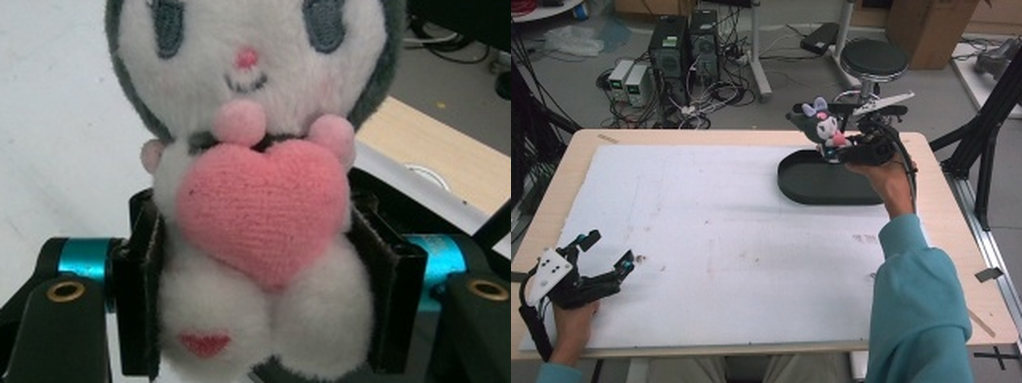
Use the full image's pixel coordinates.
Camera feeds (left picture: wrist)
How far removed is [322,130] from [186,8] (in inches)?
1.32

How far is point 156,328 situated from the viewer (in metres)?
0.078

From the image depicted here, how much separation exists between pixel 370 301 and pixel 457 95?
4.719ft

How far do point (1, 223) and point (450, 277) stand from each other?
32.0 cm

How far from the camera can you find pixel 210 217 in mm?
73

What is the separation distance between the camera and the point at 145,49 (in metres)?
0.079

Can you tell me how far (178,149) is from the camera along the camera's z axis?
0.084 metres

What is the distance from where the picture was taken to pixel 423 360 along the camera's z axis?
0.263 m

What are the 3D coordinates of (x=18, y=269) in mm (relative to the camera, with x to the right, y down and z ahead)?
(-169, 56, 281)

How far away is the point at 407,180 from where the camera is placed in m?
0.343

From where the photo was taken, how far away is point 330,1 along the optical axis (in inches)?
3.02

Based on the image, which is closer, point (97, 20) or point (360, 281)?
point (360, 281)

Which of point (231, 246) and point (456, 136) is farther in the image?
point (456, 136)

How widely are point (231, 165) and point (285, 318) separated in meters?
0.030

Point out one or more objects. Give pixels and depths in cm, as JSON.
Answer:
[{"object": "plush toy", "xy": [258, 211], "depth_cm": 7.3}]

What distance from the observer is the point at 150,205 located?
0.090m

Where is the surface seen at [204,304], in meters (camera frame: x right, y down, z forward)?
(-0.009, 0.020, 0.075)

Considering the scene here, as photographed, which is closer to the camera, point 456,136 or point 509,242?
point 509,242
